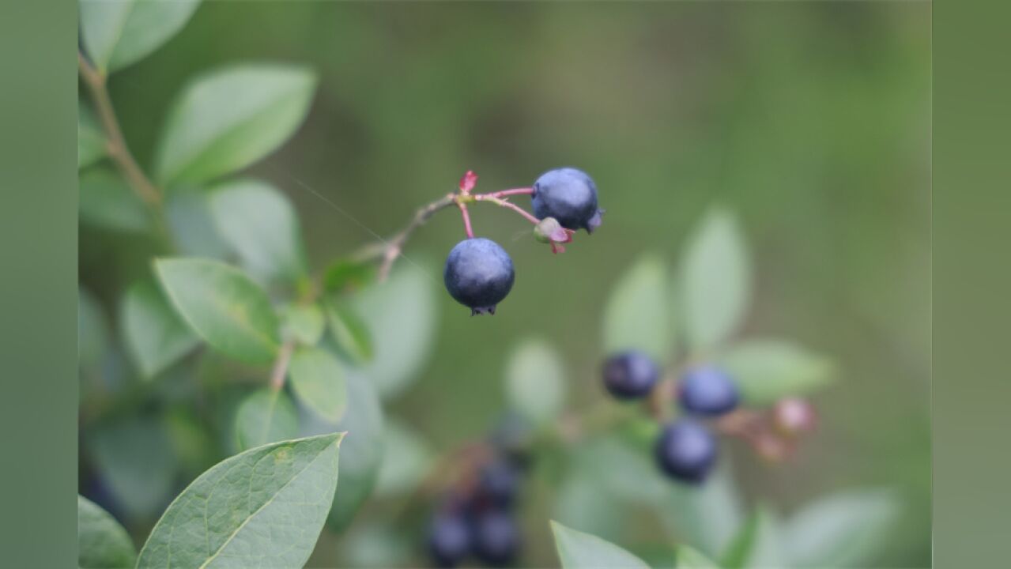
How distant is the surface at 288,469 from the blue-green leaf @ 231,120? 0.085 meters
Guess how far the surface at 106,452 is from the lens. 0.255 meters
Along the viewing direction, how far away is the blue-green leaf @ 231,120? 0.241 meters
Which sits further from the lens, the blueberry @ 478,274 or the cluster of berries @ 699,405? The cluster of berries
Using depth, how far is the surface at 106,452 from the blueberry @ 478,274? 0.108 meters
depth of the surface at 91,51 0.215 meters
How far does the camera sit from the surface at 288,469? 0.180 meters
